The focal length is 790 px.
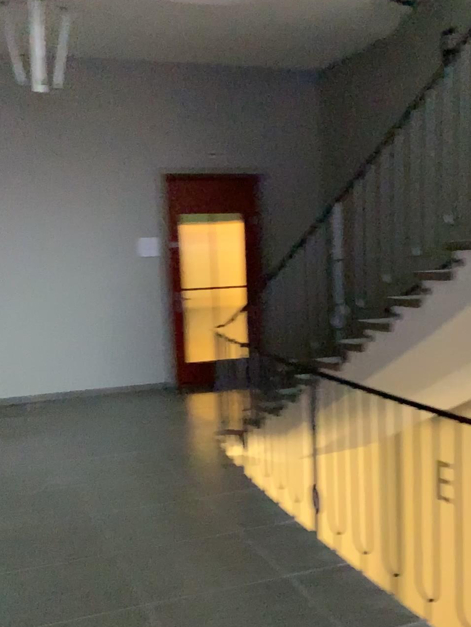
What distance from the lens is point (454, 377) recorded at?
484 cm

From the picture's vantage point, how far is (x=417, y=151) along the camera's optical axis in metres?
4.36

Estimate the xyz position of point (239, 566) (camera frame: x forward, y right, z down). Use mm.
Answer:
(3830, 17, 1252)

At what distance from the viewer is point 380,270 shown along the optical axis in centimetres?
484

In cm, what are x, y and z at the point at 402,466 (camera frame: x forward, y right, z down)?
(321, 69, 64)

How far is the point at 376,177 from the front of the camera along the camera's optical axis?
187 inches

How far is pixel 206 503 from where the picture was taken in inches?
190

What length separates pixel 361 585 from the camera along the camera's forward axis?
11.6ft

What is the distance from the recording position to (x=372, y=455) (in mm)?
3514

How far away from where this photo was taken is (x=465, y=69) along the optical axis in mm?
3930

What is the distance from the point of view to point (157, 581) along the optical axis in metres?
3.67
